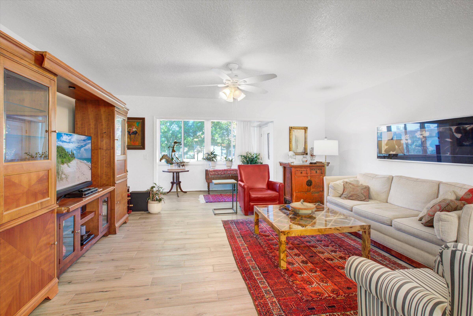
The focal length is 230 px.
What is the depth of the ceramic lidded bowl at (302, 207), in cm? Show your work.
Edges: (290, 203), (312, 212)
Physical span ≈ 27.6 cm
Span in pixels = √((312 - 290)² + (212 - 203)²) = 24 px
Depth = focal length × physical span / span in pixels = 230 × 27.6 / 24 = 264.5 cm
